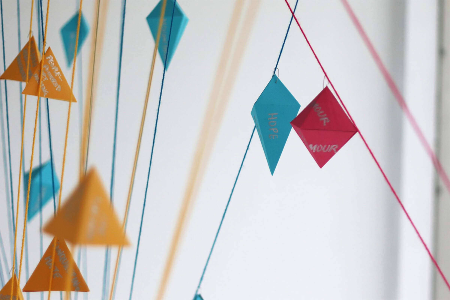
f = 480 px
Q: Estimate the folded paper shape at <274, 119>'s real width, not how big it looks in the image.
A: Approximately 0.045 m
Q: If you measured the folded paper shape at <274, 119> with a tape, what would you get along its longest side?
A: Approximately 0.099 m
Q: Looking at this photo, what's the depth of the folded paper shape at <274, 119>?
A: Approximately 0.501 m
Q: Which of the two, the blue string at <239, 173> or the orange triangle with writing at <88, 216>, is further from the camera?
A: The blue string
